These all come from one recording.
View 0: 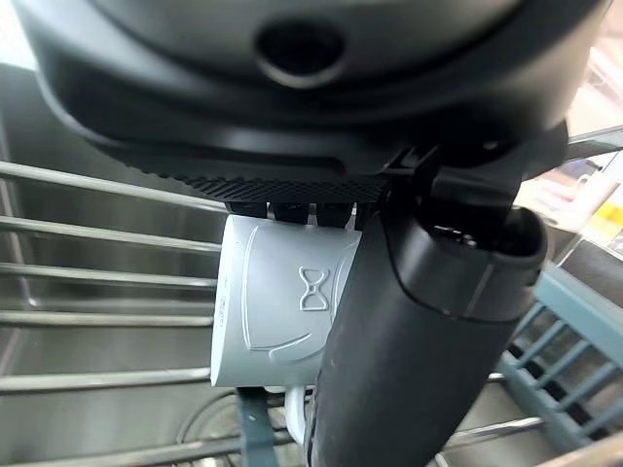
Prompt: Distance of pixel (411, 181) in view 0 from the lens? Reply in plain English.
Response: It's roughly 65 millimetres from the lens.

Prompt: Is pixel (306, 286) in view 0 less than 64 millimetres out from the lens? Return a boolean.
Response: false

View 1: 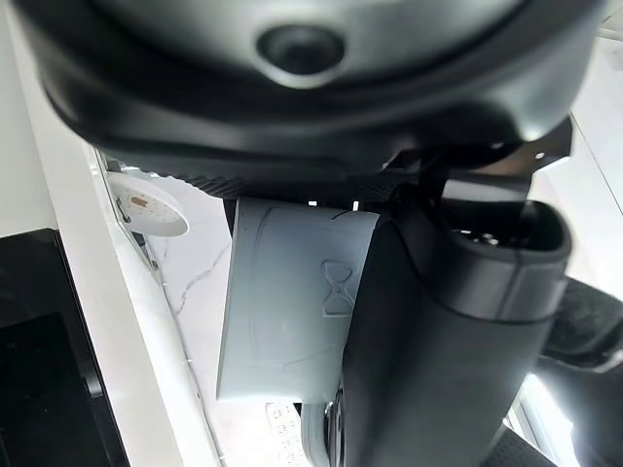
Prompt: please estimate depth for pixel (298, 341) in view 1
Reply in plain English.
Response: 89 millimetres, roughly.

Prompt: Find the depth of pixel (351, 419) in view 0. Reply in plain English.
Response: Its depth is about 78 millimetres.

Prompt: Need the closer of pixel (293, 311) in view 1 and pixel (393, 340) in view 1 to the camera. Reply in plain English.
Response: Pixel (393, 340) in view 1, I think.

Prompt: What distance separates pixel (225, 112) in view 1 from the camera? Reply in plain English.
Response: Roughly 44 millimetres from the viewpoint.

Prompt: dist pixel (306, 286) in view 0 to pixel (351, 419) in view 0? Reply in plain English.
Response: Close to 43 millimetres.

